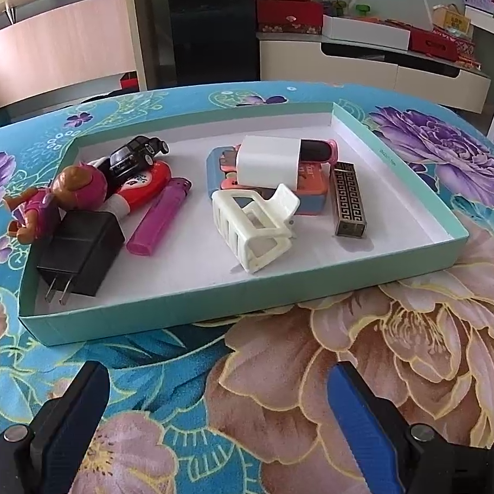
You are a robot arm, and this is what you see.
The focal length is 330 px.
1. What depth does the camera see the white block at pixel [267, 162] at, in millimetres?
211
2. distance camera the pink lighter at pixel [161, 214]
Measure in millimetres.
240
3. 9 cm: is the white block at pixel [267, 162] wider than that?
Nope
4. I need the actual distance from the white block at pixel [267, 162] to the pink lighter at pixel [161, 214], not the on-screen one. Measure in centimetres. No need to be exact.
8
